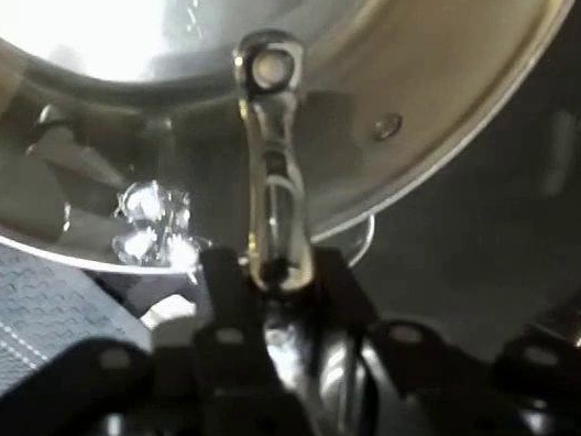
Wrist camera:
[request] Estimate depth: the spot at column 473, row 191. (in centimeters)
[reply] 44.3
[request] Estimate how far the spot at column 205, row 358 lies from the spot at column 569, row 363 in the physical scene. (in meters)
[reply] 0.053
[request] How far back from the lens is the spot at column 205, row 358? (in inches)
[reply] 4.8
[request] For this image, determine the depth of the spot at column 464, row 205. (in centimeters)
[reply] 44.6
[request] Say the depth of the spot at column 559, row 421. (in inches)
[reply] 4.9
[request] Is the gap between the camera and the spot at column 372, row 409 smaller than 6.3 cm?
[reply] No.
